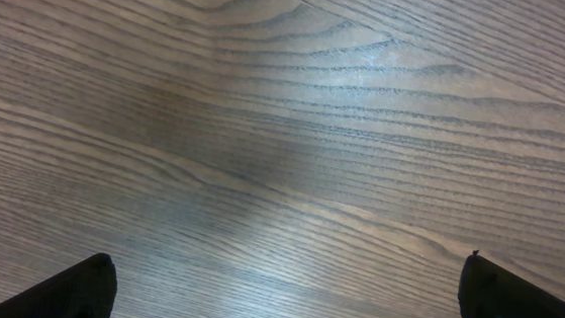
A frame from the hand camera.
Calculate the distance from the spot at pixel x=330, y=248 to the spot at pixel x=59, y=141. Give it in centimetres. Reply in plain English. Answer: It comes to 20.6 cm.
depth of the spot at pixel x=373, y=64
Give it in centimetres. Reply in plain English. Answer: The spot at pixel x=373, y=64 sits about 22.0 cm away.
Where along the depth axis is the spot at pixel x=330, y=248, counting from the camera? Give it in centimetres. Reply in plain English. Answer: Estimated at 25.0 cm.
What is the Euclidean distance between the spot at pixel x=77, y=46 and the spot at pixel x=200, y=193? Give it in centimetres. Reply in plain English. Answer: About 12.4 cm.
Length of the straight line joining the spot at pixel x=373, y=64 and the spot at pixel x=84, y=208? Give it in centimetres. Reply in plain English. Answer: Around 22.6 cm, point to point.
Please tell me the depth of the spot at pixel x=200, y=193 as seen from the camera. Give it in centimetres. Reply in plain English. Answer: That's 23.5 cm.
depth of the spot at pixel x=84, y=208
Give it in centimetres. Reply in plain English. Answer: It's about 23.3 cm away.
